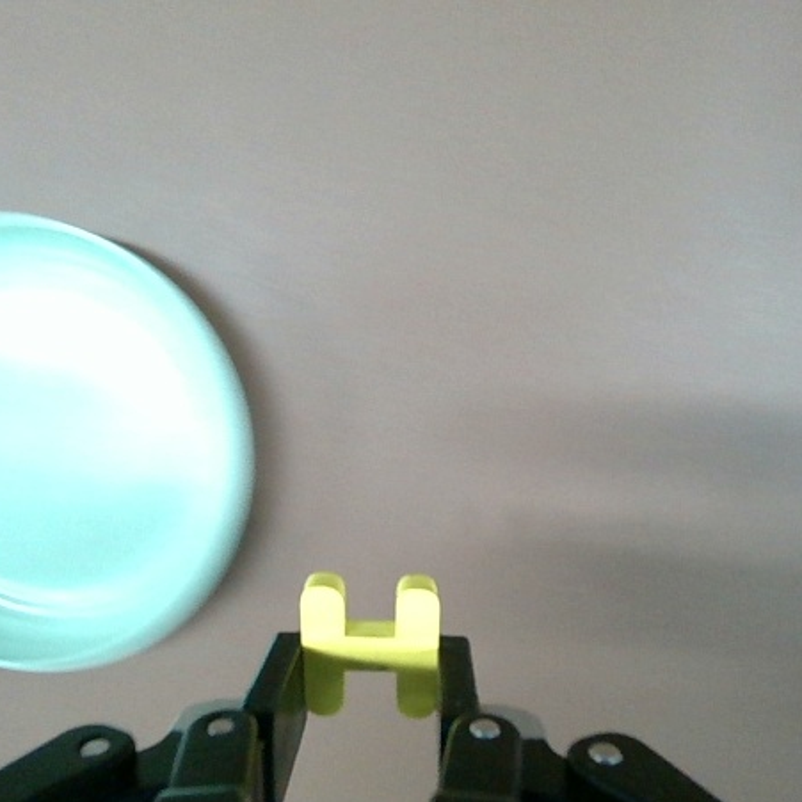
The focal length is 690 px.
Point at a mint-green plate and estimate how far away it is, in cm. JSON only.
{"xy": [45, 436], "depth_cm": 31.6}
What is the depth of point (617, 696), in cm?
32.6
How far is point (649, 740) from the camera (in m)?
0.33
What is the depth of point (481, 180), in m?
0.30
